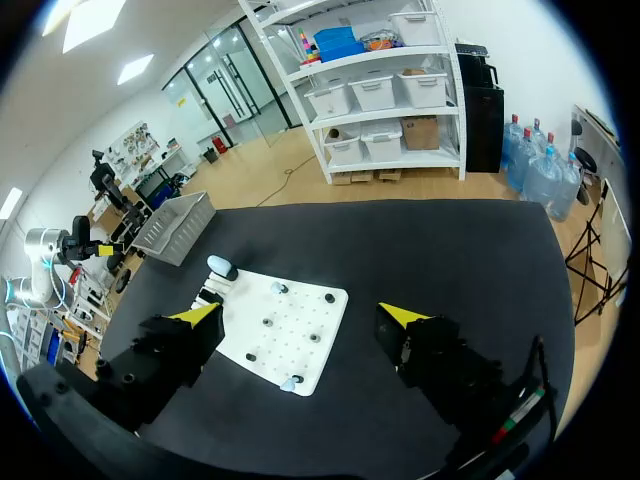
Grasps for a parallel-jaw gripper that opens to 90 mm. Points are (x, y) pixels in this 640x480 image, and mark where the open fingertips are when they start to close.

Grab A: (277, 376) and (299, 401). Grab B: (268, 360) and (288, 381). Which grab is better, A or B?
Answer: A

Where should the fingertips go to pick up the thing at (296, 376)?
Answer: [[280, 375], [306, 392]]

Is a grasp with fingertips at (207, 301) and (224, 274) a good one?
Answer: No

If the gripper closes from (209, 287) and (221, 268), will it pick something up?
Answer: No

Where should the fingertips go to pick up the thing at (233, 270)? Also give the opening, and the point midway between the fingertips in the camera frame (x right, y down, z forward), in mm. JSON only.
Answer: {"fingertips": [[218, 280], [230, 260]], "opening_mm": 47, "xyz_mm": [-158, 71, 380]}

